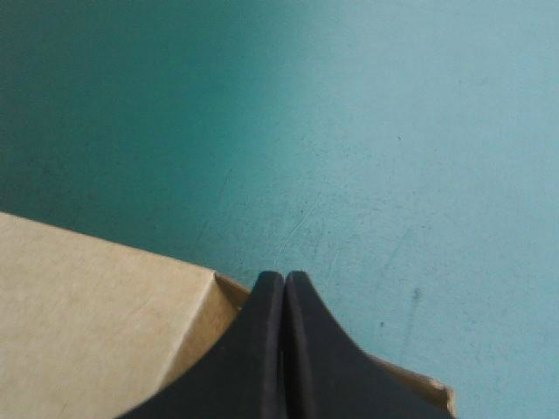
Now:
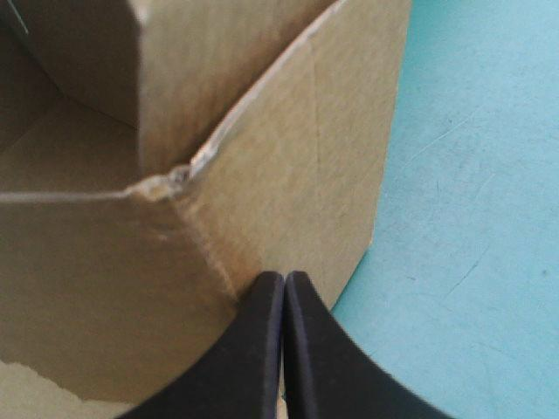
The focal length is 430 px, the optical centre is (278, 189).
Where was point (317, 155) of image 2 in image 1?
hidden
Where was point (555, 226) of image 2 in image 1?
[385, 284]
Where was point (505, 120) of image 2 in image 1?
[340, 202]
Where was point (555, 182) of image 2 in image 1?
[380, 247]
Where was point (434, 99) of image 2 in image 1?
[287, 193]
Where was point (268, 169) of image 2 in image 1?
out of view
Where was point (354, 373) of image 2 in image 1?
on the gripper
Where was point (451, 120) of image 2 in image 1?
[302, 211]
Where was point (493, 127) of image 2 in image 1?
[332, 210]
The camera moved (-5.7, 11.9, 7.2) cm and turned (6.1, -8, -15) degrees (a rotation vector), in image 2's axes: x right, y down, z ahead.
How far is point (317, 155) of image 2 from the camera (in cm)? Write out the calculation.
Match in image 1: hidden, so can't triangulate
Depth by eye ≈ 13.2 cm
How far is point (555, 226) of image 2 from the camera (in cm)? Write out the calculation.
Match in image 1: (385, 284)
Lens distortion: small
Corrected for the turn = (385, 284) rotated by (-6.1, 8, 15) degrees = (418, 373)
Shift in y = 373 − 226 = 147 px
Pixels from centre = 373 − 189 = 184 px
Depth = (focal length × move down − pixels from centre × move ahead) / shift = (430 × 11.9 − 184 × 7.2) / 147 = (5117 − 1324.8) / 147 = 3792.2 / 147 = 25.8 cm
